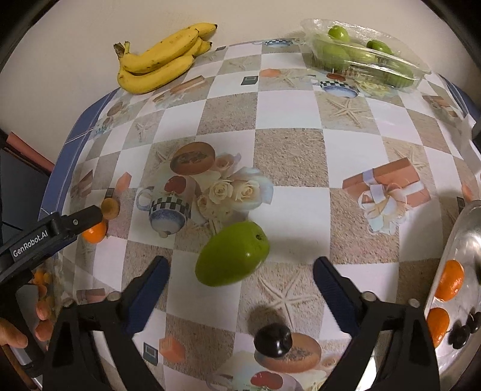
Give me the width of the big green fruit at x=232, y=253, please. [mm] 35
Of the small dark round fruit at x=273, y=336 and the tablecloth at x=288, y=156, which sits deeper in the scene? tablecloth
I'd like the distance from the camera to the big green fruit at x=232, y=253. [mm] 112
